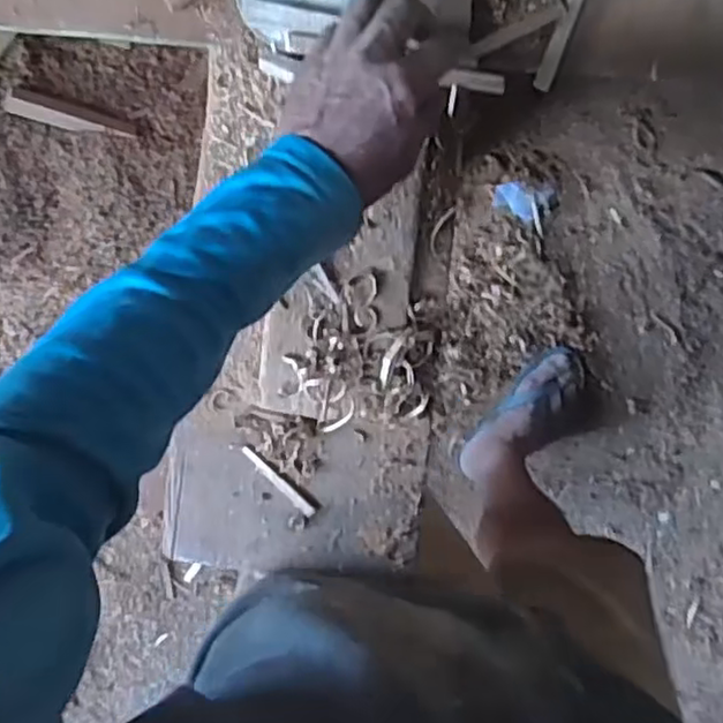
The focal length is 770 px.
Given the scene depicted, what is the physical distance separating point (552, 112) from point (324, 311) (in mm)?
782

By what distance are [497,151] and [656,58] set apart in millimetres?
640

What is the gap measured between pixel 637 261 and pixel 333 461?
803 millimetres

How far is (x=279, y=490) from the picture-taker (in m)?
0.608

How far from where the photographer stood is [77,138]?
0.974 m

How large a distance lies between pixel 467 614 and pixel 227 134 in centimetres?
40.1

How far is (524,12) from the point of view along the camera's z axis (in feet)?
1.739

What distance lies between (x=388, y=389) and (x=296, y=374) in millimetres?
69

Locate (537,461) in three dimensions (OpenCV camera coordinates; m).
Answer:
(0.283, 0.160, 1.282)

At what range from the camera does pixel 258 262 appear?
40.4cm

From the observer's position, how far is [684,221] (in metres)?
1.214

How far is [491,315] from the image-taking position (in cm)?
122.3

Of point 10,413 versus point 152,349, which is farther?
point 152,349

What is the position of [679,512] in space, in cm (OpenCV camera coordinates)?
(50.7, 23.9, 128.9)

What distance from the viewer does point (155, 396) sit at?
36.0 cm

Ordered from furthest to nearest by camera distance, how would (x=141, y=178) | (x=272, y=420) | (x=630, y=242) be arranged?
(x=630, y=242), (x=141, y=178), (x=272, y=420)

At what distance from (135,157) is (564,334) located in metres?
0.698

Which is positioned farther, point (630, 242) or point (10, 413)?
point (630, 242)

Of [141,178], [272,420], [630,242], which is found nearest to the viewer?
[272,420]

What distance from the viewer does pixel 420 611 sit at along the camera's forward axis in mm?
546

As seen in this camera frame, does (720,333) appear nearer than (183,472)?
No

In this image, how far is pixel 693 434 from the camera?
125.8cm

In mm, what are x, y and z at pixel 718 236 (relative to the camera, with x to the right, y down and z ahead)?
(545, -193, 1206)
